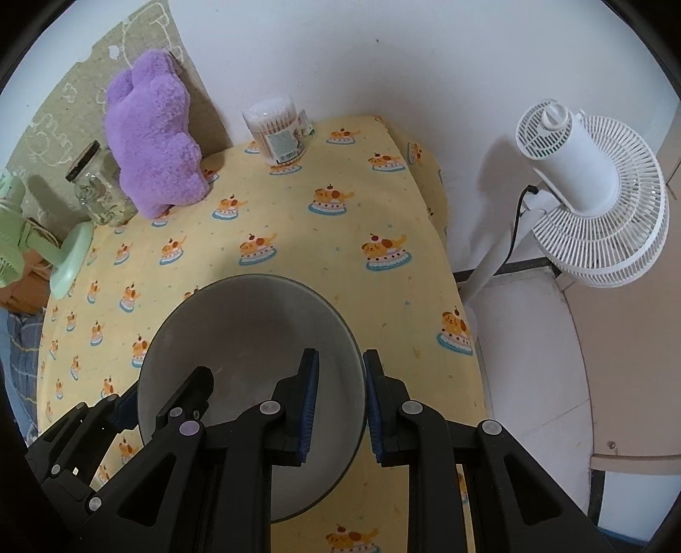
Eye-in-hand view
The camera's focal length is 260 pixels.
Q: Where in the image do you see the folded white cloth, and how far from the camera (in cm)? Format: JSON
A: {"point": null, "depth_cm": null}
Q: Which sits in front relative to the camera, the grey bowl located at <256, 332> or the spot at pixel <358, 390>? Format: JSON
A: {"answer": "spot at pixel <358, 390>"}
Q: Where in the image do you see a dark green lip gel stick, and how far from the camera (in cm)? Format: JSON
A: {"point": null, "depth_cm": null}
